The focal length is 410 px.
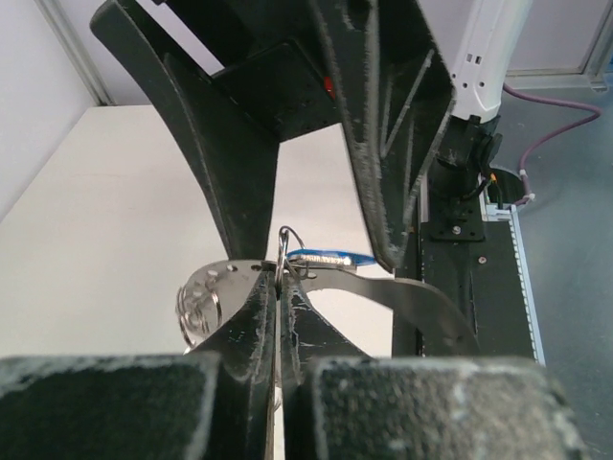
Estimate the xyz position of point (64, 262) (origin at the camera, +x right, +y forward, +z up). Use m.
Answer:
(-0.392, 0.643, -0.052)

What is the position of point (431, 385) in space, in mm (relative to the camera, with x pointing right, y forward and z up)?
(10, 33, -12)

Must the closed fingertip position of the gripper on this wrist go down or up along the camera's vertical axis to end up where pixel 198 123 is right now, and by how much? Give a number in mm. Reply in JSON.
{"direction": "up", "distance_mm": 61}

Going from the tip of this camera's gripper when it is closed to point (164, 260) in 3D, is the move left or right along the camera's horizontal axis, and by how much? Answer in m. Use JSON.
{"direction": "left", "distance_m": 0.209}

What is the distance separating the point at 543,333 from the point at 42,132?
93.5 centimetres

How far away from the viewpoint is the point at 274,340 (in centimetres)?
9.0

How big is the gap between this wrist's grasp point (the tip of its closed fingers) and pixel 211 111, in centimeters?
7.7

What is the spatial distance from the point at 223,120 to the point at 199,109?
14mm

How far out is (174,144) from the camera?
79.7 cm

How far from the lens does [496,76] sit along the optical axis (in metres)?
0.47

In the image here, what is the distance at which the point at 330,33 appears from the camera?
12.3 centimetres

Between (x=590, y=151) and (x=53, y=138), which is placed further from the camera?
(x=53, y=138)

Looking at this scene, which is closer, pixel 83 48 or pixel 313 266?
pixel 313 266

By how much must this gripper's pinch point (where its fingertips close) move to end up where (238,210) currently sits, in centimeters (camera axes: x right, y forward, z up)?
(-1.8, 2.1, 2.6)

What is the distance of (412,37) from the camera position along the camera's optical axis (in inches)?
5.84

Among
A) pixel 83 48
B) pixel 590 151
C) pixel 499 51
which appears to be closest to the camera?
pixel 499 51

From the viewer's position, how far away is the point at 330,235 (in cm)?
61.1

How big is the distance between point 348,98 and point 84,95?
993 millimetres

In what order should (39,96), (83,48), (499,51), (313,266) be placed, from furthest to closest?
(83,48) > (39,96) > (499,51) > (313,266)

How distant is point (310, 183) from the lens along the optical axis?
0.68m

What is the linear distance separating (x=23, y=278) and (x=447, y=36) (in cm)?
83.7

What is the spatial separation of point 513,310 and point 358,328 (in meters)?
0.18

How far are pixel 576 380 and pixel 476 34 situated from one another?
385 mm

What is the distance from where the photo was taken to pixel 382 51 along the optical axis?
0.500 ft

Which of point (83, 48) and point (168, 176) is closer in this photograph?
point (168, 176)

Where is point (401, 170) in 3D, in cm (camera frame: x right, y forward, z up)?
(3.4, 15.1, 2.2)

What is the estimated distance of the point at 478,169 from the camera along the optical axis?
0.55 m
